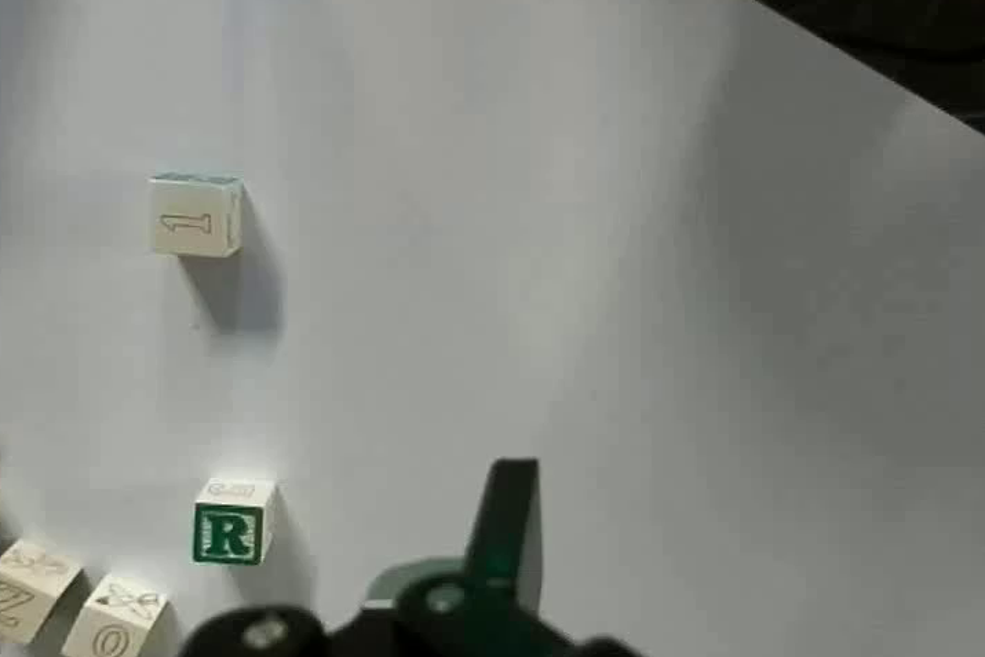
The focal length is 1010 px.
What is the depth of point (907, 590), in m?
0.549
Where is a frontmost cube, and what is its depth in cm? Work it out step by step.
Position in the image: (236, 503)
Opposite edges: (234, 480), (234, 564)
Size in pixels = 564 − 480 = 84 px
Real size ≈ 3.9 cm
Depth = focal length × real size ÷ size in pixels = 1010 × 3.9 ÷ 84 = 46.9 cm
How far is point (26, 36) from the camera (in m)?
0.422
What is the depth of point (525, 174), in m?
0.463
